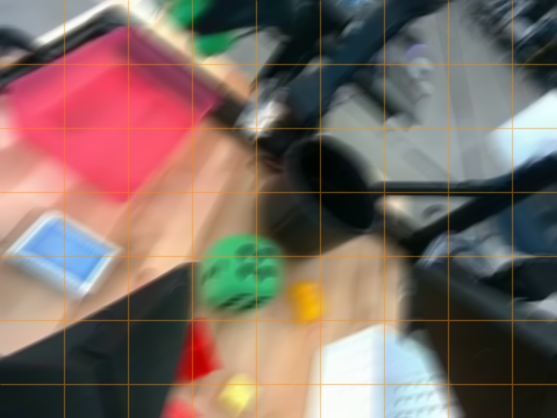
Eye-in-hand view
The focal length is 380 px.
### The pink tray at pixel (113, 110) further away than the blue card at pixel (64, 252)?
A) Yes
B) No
A

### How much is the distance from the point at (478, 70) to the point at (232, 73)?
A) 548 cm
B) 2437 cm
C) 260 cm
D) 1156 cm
A

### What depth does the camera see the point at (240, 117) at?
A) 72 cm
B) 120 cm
A

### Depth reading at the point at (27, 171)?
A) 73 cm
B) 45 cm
B

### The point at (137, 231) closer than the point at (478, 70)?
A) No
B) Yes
B

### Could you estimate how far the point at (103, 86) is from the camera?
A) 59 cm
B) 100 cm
A

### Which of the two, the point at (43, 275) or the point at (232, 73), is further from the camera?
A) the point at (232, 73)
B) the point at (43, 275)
A

